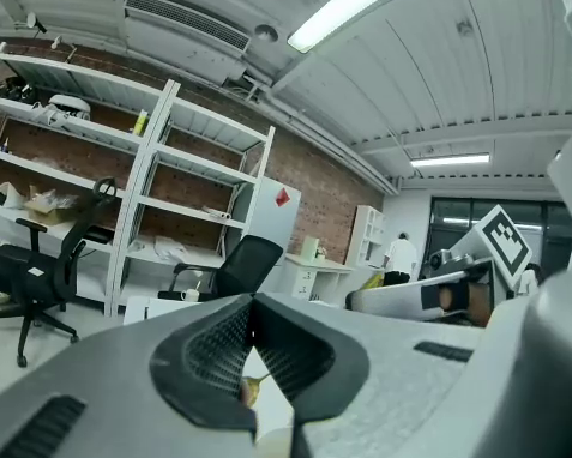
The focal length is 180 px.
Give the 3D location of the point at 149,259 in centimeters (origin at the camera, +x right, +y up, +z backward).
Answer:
(-101.7, -26.4, -113.6)

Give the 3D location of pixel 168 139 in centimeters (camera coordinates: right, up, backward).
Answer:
(-126.6, 97.2, -156.1)

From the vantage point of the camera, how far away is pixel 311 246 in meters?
2.698

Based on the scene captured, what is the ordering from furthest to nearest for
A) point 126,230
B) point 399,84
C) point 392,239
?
1. point 392,239
2. point 399,84
3. point 126,230

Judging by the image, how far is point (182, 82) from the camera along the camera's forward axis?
150.9 centimetres

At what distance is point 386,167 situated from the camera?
3.785m

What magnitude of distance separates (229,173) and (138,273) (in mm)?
1464

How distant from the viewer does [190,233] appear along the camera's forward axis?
188.1 cm

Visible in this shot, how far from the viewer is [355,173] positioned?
3.680 metres

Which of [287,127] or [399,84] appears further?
[287,127]

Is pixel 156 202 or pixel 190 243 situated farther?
pixel 190 243

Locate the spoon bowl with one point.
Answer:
(248, 389)

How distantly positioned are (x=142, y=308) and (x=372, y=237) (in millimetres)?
4104

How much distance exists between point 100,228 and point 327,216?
3235mm

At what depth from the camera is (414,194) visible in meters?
4.065

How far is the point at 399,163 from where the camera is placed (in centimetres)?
344.5

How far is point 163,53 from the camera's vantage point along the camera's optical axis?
110.7cm

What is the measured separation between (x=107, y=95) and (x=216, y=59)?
1.165m
